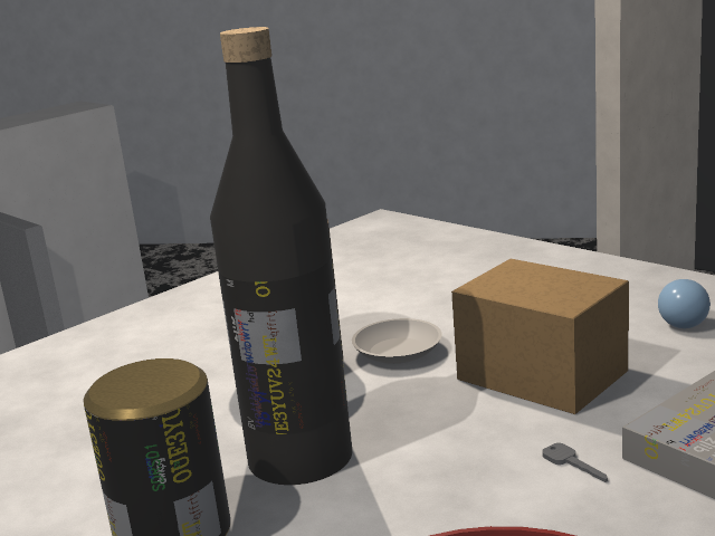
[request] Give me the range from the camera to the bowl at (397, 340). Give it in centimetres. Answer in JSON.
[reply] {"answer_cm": 84.9}
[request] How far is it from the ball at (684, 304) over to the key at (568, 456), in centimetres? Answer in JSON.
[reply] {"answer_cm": 22.4}
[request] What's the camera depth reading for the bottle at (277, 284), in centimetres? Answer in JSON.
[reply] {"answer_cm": 60.1}
